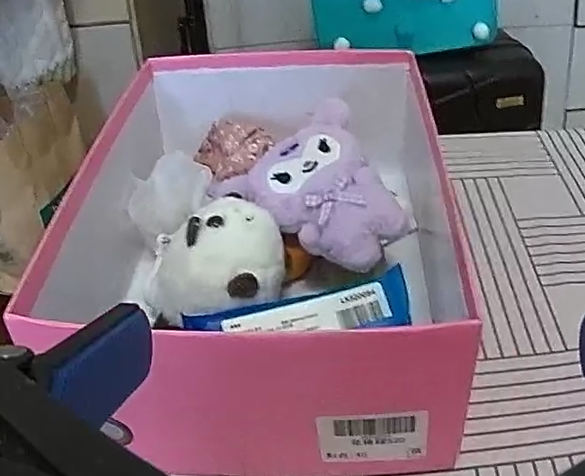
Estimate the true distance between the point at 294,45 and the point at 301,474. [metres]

Close to 0.984 metres.

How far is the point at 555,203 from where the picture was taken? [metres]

About 0.499 metres from the camera.

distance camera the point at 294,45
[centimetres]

It's about 119.0 centimetres away.

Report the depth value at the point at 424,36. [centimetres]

It's about 100.8 centimetres away.

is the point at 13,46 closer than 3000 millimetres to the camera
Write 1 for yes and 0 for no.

1

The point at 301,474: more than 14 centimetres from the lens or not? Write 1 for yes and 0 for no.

1

